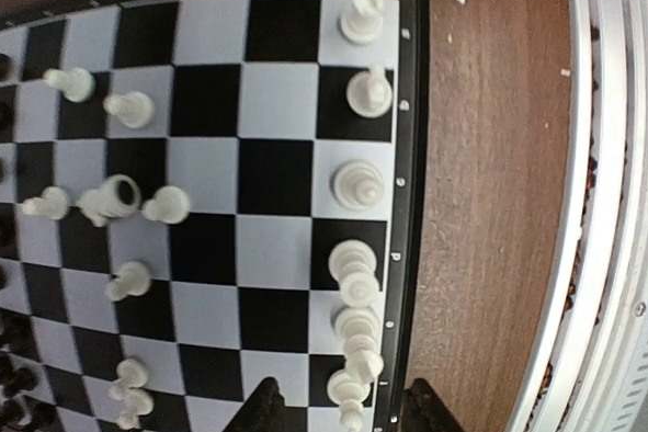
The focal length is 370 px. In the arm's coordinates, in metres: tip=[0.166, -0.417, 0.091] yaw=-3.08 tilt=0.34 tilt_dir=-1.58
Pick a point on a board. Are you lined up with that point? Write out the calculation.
Board: at (243, 61)
Spot straight below the gripper: (340, 318)
Offset right in the picture ≈ -0.040 m
Offset up in the picture ≈ 0.108 m
Picture right, in the arm's axes = (cos(yaw), sin(yaw)) = (cos(-3.08), sin(-3.08)) = (-0.998, -0.062)
Picture up, in the arm's axes = (-sin(yaw), cos(yaw)) = (0.062, -0.998)
Move = offset right × picture right + offset up × picture up = -0.040 × (-0.998, -0.062) + 0.108 × (0.062, -0.998) = (0.047, -0.105) m
New position = tip + move = (0.166, -0.417) + (0.047, -0.105) = (0.213, -0.522) m
Distance to move = √(0.047² + (-0.105)²) = 0.115 m
Lined up (within 0.02 m)? 0.115 ≥ 0.02, so no
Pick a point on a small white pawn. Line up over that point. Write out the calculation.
Small white pawn: at (134, 109)
Spot straight below the gripper: (340, 318)
Offset right in the picture ≈ -0.086 m
Offset up in the picture ≈ 0.088 m
Picture right, in the arm's axes = (cos(yaw), sin(yaw)) = (cos(-3.08), sin(-3.08)) = (-0.998, -0.062)
Picture up, in the arm's axes = (-sin(yaw), cos(yaw)) = (0.062, -0.998)
Move = offset right × picture right + offset up × picture up = -0.086 × (-0.998, -0.062) + 0.088 × (0.062, -0.998) = (0.091, -0.082) m
New position = tip + move = (0.166, -0.417) + (0.091, -0.082) = (0.257, -0.499) m
Distance to move = √(0.091² + (-0.082)²) = 0.122 m
Lined up already (within 0.02 m)? 0.122 ≥ 0.02, so no
